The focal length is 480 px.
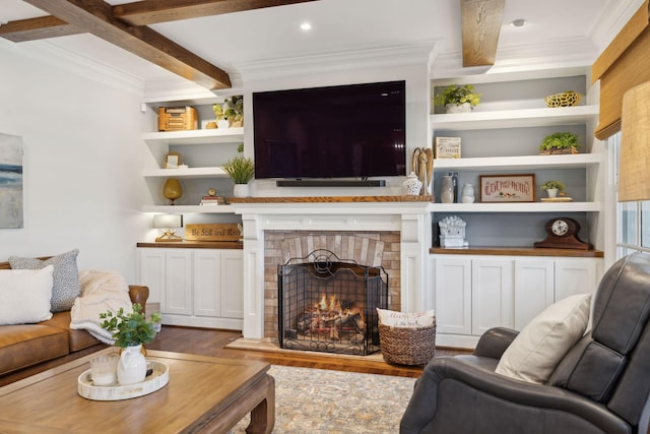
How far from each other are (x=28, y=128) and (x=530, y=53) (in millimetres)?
4113

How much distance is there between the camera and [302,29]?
3582 mm

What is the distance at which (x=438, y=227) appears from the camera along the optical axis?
15.1ft

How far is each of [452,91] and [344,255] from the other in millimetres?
1740

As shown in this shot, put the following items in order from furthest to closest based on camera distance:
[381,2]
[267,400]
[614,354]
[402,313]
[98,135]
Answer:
[98,135] > [402,313] > [381,2] > [267,400] > [614,354]

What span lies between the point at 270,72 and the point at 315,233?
59.2 inches

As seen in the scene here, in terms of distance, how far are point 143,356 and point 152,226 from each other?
3286 millimetres

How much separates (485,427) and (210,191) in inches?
152

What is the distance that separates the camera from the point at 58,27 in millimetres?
3297

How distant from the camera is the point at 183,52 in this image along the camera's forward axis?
12.9ft

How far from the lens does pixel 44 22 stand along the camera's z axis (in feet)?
10.9

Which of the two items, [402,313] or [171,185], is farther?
[171,185]

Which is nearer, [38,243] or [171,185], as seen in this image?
[38,243]

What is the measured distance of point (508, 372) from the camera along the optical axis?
1909 millimetres

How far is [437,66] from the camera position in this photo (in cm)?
409

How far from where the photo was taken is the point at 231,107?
15.7 feet

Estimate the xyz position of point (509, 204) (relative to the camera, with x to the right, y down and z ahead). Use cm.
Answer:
(156, -10, 403)

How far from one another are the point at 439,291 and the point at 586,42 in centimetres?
231

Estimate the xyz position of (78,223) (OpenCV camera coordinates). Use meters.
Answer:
(-2.19, 0.05, 4.24)

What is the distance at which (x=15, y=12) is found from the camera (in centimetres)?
325

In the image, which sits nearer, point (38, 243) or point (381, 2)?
point (381, 2)

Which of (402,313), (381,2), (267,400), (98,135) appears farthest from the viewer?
(98,135)

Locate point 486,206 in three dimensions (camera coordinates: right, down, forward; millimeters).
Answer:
(1387, -87, 4078)
